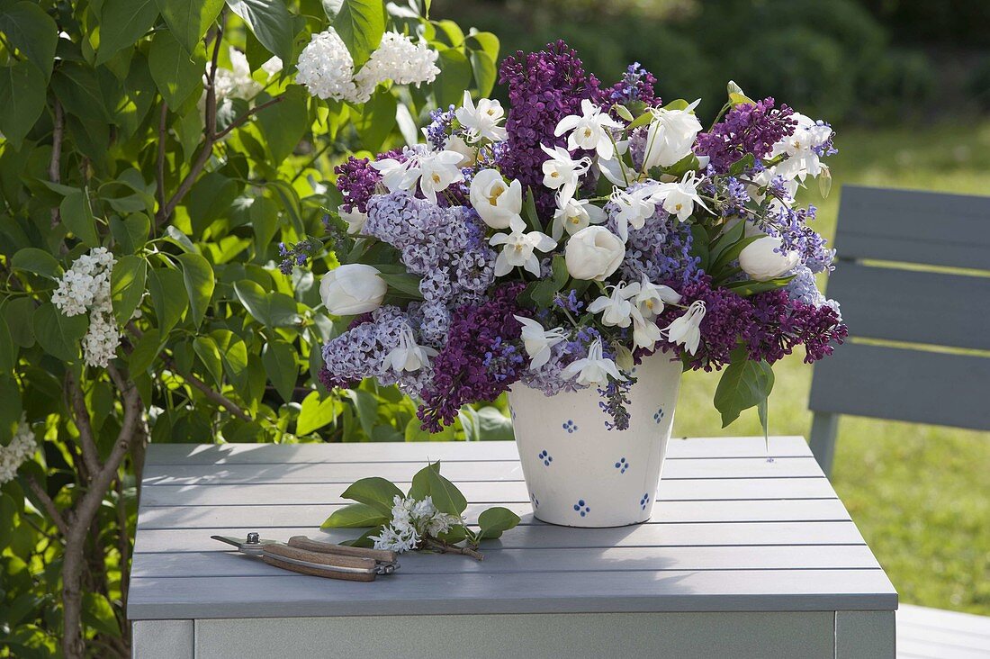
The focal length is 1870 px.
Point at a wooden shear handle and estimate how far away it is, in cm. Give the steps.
Location: (342, 549)
Edge pixels: (289, 541), (398, 558)
Size in the image = √((398 - 289)² + (558 - 541)²) = 110 px
Physical size ≈ 10.4 cm
Depth = focal length · physical size / size in the image = 1870 · 10.4 / 110 = 176.8 cm
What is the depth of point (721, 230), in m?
1.803
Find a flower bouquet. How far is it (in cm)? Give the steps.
Location: (581, 267)
Edge pixels: (328, 303), (823, 239)
Size in the image = √((823 - 328)² + (303 - 239)²) = 499 px
Physical size ≈ 46.9 cm
Depth = focal length · physical size / size in the image = 1870 · 46.9 / 499 = 175.8 cm
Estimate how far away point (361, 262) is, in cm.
182.7
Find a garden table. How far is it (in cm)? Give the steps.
Location: (532, 580)
Edge pixels: (134, 556), (888, 580)
Size in the image = √((888 - 134)² + (580 - 556)²) = 754 px
Physical size ≈ 71.0 cm
Depth = focal length · physical size / size in the image = 1870 · 71.0 / 754 = 176.1 cm
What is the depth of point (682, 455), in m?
2.142
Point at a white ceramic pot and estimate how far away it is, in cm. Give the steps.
Location: (594, 450)
Edge pixels: (531, 493), (679, 384)
Size in the image = √((679 - 531)² + (493 - 384)²) = 184 px
Physical size ≈ 18.3 cm
Depth = focal length · physical size / size in the image = 1870 · 18.3 / 184 = 186.0 cm
